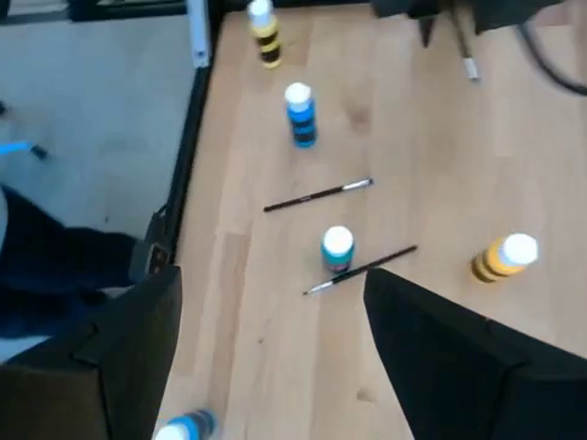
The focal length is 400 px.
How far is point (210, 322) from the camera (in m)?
0.484
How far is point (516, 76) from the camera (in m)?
0.495
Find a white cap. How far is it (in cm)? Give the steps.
Location: (520, 245)
Edges: (519, 234), (519, 265)
Size in pixels = 265 − 234 = 31 px
True size ≈ 2.8 cm
Depth = focal length × true size / size in pixels = 400 × 2.8 / 31 = 36.1 cm
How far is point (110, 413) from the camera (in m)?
0.062
